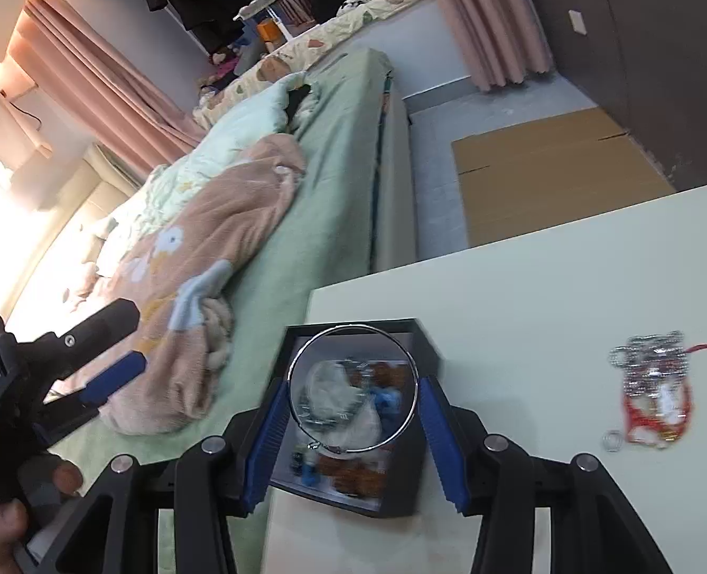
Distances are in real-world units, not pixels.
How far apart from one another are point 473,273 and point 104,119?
2401 mm

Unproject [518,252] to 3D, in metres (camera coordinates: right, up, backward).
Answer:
(0.136, 0.029, -0.244)

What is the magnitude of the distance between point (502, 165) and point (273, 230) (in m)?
0.857

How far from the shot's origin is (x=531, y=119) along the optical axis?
1.038m

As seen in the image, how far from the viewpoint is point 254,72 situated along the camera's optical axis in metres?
1.432

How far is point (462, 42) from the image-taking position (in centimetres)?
106.6

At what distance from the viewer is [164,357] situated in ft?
1.095

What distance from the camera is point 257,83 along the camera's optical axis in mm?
1468

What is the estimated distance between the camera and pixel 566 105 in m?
0.978

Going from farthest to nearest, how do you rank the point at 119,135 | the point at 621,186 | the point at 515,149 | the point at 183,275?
the point at 119,135
the point at 515,149
the point at 621,186
the point at 183,275

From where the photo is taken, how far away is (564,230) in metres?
0.229

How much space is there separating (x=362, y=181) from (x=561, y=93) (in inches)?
48.06

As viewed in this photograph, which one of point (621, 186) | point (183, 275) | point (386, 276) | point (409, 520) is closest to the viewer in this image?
point (409, 520)

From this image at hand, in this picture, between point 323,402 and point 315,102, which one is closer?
point 323,402

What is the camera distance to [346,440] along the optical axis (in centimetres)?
19.5

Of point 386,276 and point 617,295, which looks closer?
point 617,295

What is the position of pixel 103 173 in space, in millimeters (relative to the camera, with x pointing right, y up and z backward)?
(-1848, 865, -1774)

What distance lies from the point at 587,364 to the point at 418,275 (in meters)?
0.163

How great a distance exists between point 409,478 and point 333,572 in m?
0.101

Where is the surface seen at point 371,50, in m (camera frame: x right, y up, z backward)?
(0.081, 1.055, -1.164)

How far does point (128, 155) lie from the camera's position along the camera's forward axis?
68.96 inches

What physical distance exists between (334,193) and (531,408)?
419mm

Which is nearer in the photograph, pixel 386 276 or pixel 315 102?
pixel 386 276
